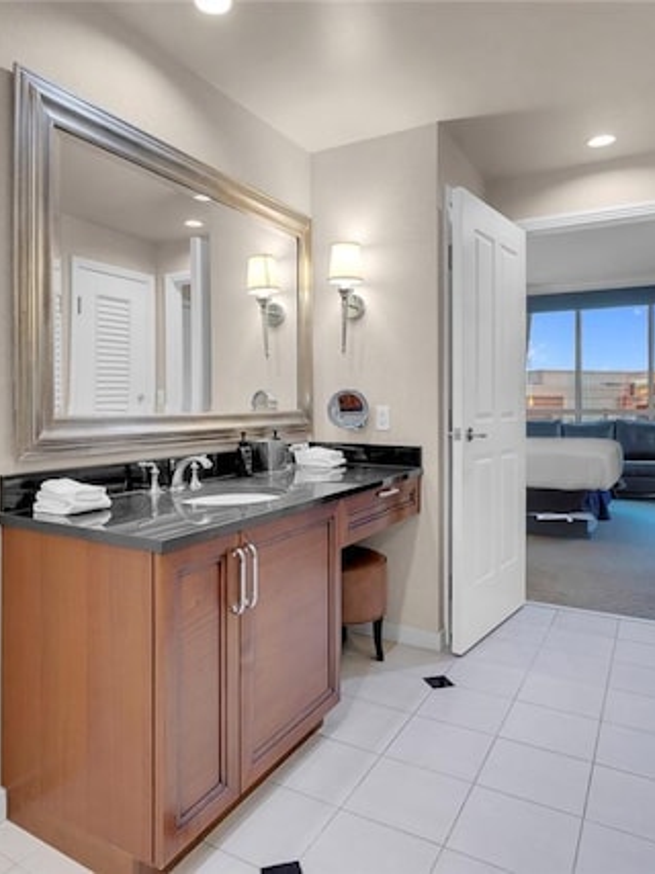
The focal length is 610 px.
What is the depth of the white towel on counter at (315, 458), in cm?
271.5
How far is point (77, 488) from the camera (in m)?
1.69
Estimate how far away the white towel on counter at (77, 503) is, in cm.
165.9
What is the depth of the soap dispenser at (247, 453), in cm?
263.5
